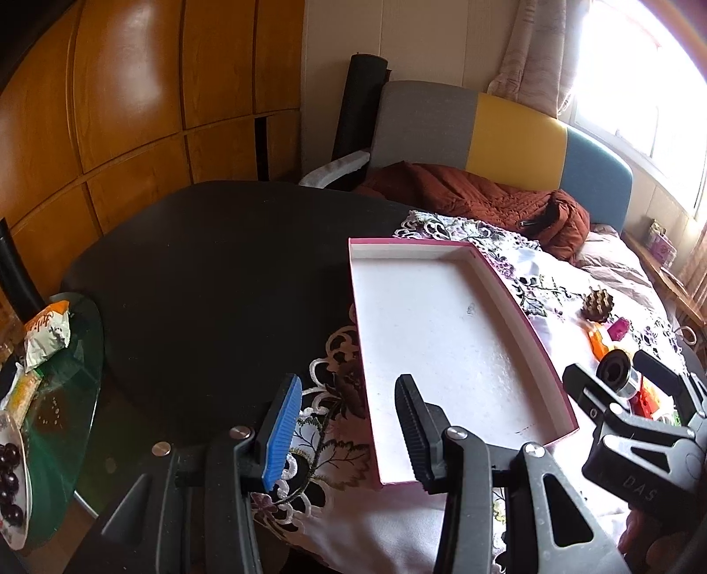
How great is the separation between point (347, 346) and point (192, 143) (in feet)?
3.02

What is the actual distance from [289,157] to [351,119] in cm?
41.8

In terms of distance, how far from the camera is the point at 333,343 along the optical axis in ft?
0.88

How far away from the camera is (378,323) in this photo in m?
0.28

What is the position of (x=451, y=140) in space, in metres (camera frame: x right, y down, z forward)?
(0.385, -0.625, 0.816)

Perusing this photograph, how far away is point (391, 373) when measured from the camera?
241mm

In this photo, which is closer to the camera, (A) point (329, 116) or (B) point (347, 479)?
(B) point (347, 479)

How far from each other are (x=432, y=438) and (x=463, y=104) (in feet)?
3.66

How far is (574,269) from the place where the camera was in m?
0.43

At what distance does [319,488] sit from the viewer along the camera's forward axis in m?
0.17

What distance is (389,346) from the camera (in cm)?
26.4

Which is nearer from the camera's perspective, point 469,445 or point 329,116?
point 469,445

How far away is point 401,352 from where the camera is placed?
25.9 centimetres

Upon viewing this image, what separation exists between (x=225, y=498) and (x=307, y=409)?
0.554 feet

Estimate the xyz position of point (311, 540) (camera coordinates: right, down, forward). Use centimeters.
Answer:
(-2.6, 16.5, 14.0)

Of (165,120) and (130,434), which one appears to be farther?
(165,120)

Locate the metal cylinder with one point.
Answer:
(618,374)

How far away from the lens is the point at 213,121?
2.395 feet

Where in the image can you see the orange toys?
[598, 343]
